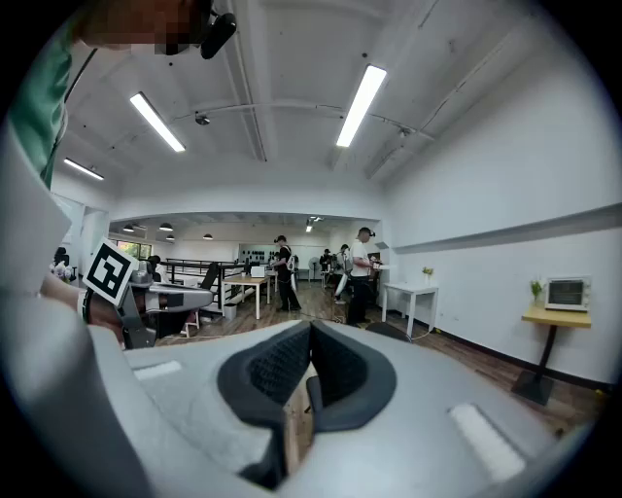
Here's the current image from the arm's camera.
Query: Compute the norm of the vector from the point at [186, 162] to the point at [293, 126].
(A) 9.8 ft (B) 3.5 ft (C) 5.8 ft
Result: A
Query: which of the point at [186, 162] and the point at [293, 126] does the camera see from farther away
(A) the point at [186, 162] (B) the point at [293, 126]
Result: A
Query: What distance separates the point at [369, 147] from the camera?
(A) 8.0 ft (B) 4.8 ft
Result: A
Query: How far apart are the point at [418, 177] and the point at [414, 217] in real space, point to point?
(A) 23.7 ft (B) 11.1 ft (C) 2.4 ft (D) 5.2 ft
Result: C
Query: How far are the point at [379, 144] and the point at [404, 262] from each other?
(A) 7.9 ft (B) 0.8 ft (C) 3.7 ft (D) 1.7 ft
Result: A
